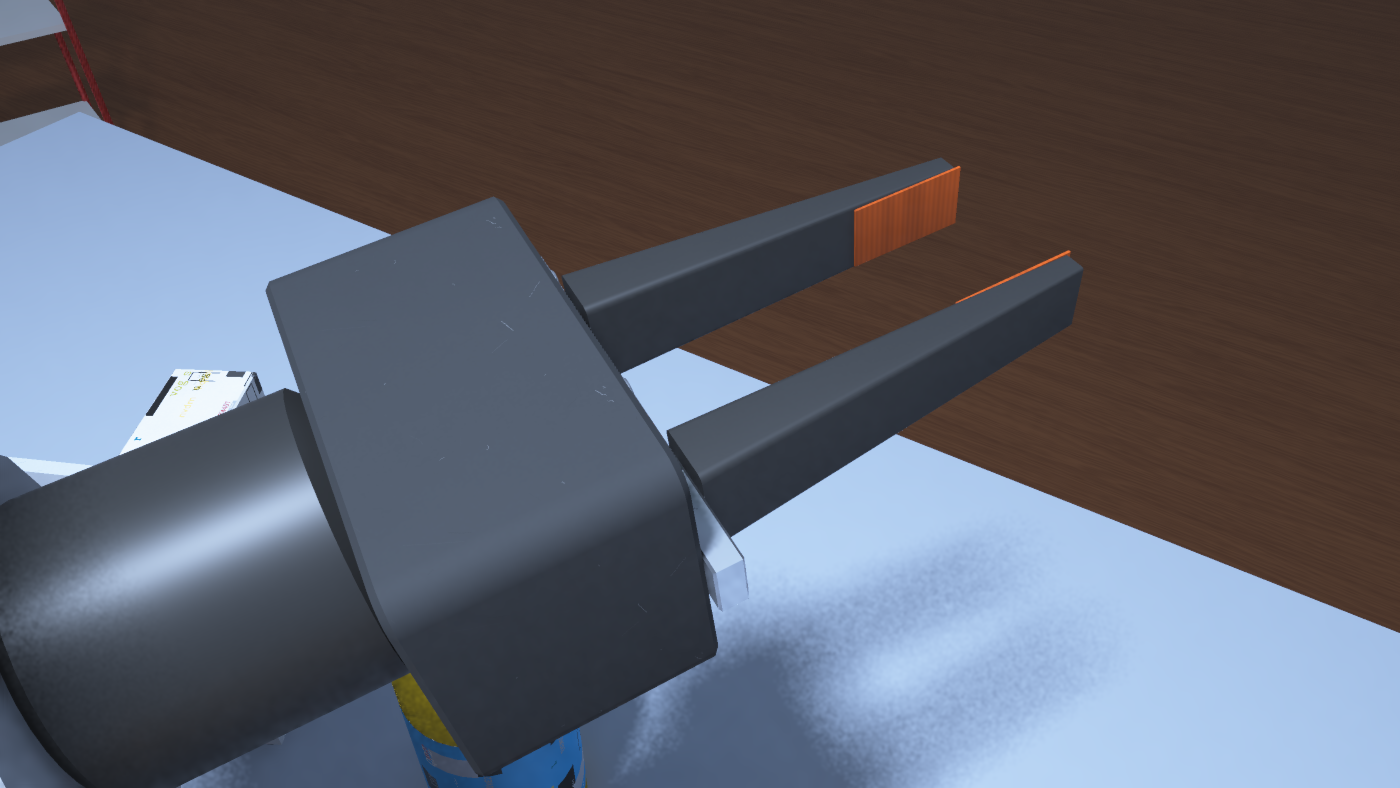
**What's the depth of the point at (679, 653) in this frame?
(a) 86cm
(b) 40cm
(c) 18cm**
(c) 18cm

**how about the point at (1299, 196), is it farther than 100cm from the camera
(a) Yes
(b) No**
(a) Yes

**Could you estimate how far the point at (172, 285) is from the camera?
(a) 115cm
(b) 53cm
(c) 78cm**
(c) 78cm

